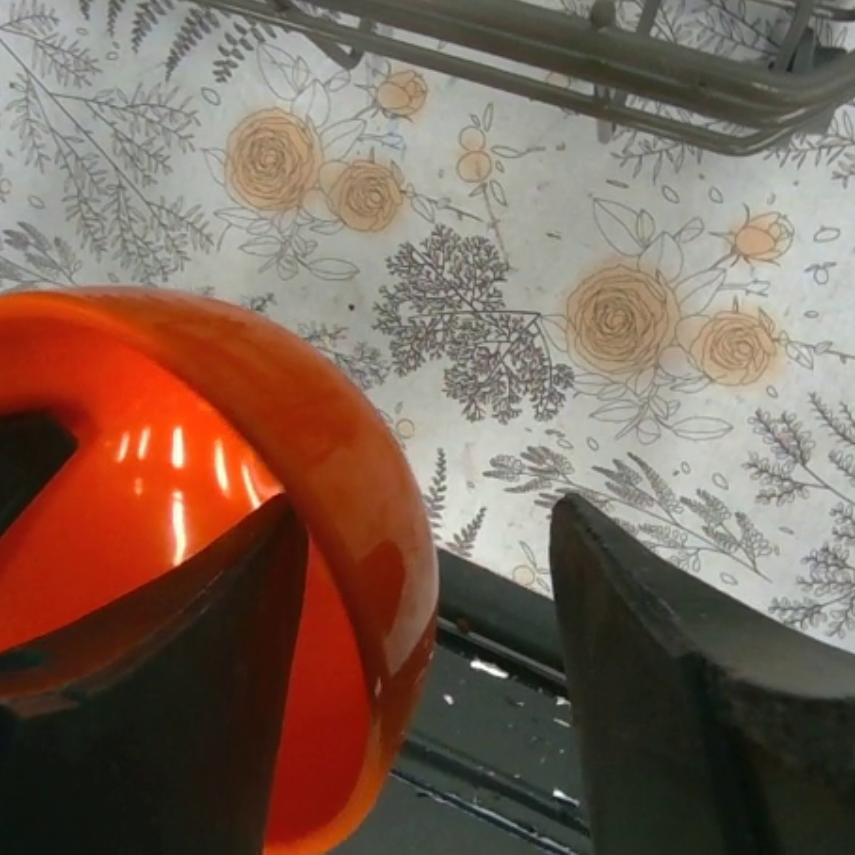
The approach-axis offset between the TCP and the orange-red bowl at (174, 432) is 1.2 inches.
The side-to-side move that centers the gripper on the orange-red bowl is 2.2 inches left.
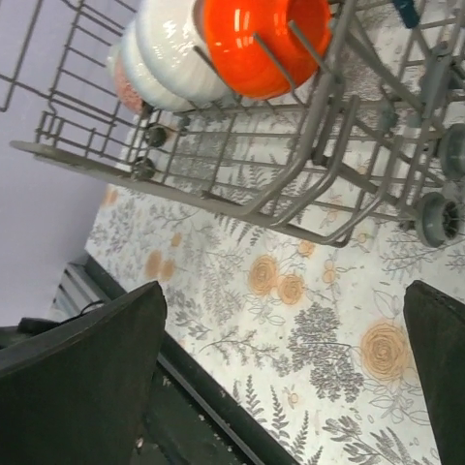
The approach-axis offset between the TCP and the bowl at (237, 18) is 9.1 inches.
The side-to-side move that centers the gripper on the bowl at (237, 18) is 1.3 inches left.
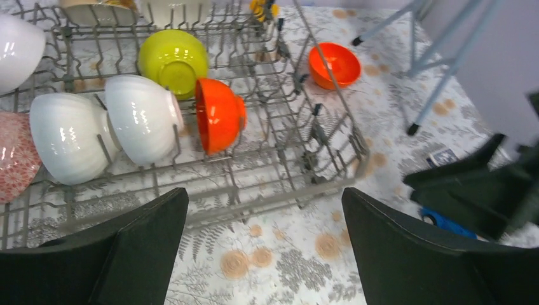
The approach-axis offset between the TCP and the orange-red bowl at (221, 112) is 7.3 inches.
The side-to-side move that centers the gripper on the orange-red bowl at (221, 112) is 2.4 inches left.
